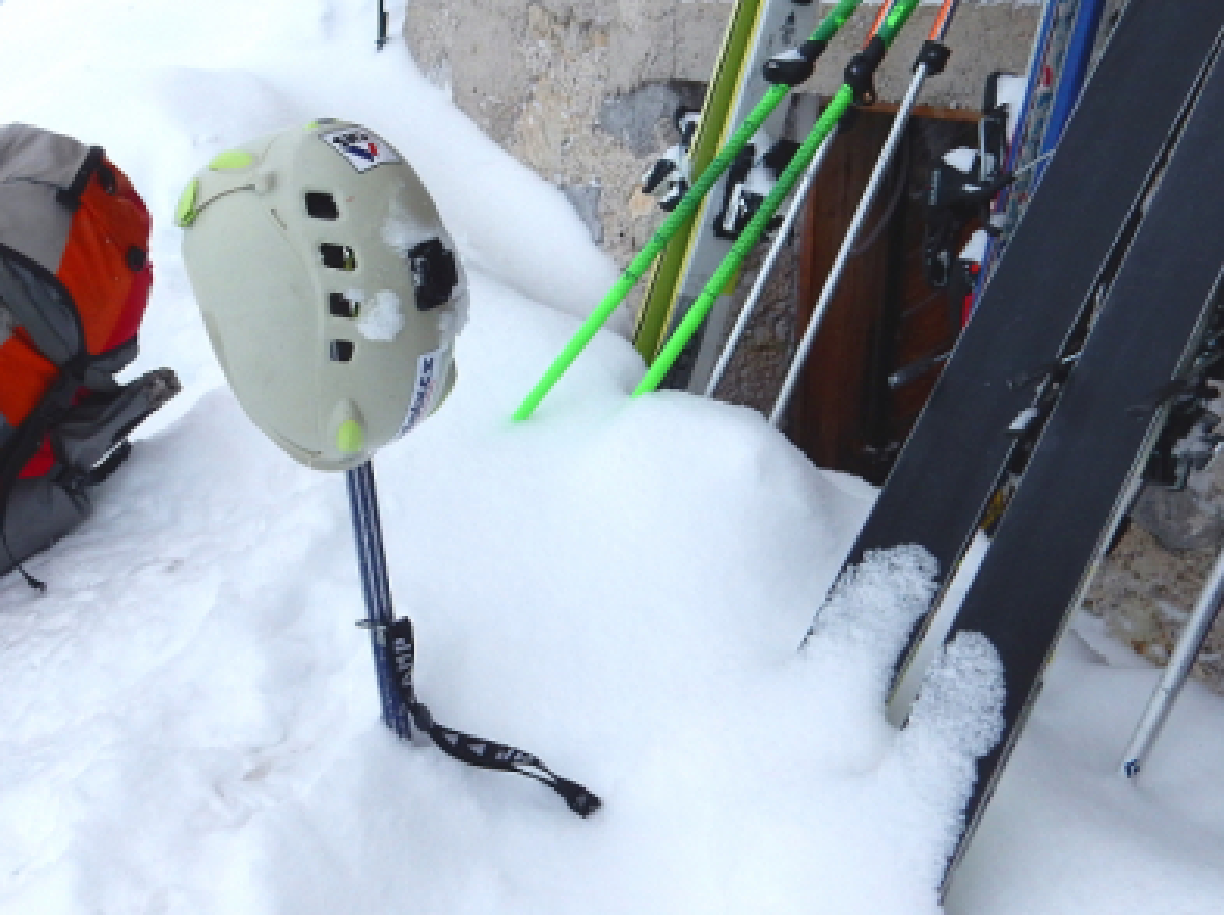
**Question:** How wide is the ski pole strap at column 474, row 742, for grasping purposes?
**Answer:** The span of the ski pole strap at column 474, row 742 from edge to edge is 0.8 inches.

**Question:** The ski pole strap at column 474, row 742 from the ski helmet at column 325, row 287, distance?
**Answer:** The estimated distance from the ski helmet at column 325, row 287 to the ski pole strap at column 474, row 742 is 14.5 inches.

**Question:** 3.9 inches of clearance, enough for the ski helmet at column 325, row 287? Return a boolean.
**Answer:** false

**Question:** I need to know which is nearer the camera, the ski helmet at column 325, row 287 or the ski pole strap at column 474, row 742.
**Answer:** Looking at the ski helmet at column 325, row 287 and the ski pole strap at column 474, row 742, the camera sits closer to the ski helmet.

